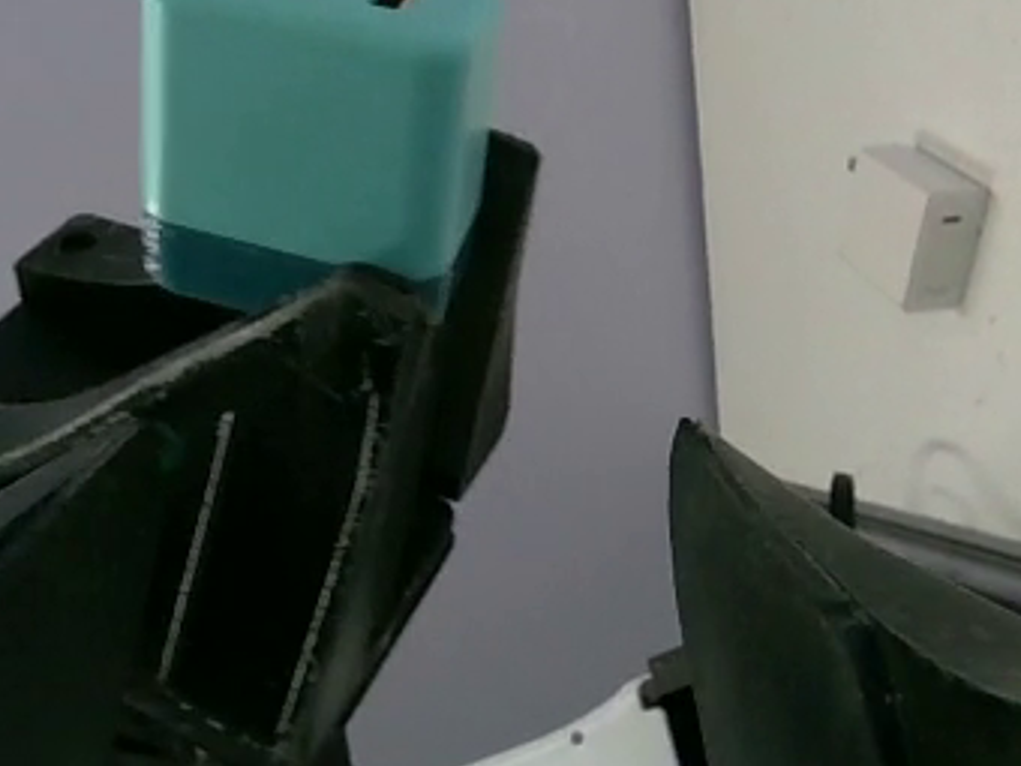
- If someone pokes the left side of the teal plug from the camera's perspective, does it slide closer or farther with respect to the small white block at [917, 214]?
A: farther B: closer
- B
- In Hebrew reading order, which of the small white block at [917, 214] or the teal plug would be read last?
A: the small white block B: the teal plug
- B
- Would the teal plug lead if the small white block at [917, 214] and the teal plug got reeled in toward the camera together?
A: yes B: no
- A
